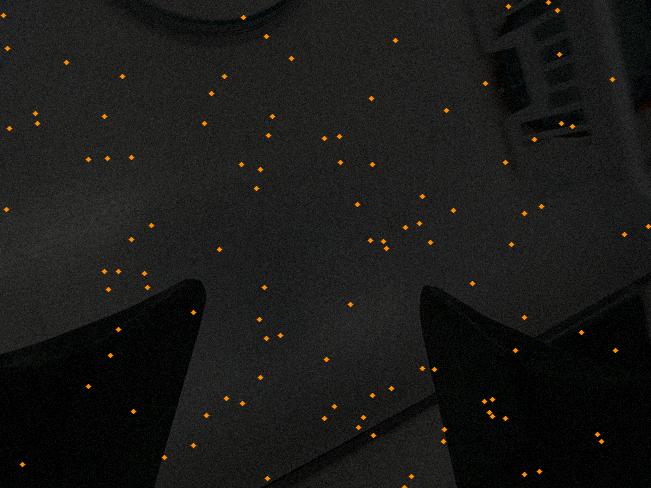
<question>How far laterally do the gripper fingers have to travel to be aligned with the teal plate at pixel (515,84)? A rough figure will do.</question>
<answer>Right 8 inches.</answer>
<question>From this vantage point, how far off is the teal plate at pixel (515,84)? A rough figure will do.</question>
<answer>Around 16 inches.</answer>
